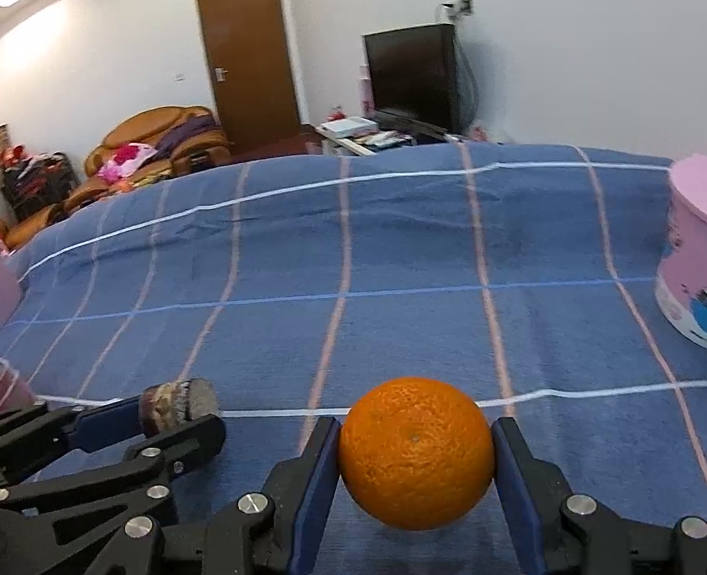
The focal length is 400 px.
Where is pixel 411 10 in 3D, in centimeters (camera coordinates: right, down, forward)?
(22.0, -134.6, 157.7)

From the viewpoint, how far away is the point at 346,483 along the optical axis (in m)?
0.101

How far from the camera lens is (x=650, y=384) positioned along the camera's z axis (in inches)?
5.80

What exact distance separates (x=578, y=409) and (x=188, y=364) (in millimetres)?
214

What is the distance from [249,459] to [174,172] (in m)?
3.137

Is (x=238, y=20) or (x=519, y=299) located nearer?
(x=519, y=299)

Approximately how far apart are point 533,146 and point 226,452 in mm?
282

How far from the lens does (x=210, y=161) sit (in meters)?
2.988

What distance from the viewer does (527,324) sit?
0.199 m

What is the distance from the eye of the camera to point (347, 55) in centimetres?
249.6

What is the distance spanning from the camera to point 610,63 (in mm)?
763

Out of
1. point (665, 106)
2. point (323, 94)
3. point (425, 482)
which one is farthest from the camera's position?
point (323, 94)

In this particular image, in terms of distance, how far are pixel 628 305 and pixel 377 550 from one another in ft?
0.631

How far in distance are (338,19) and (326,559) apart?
3104 millimetres

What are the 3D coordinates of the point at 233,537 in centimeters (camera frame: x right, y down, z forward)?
(-2.5, 4.6, 6.3)

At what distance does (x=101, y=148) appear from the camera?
3096 mm

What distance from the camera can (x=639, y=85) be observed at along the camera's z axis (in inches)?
27.78

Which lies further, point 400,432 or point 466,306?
point 466,306

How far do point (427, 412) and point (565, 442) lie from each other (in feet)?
0.258

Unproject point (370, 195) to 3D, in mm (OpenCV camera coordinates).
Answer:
(11, -64, 275)

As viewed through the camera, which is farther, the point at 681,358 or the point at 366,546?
the point at 681,358

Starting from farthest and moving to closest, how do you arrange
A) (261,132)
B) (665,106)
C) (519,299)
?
(261,132)
(665,106)
(519,299)

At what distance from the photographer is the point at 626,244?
0.734 ft
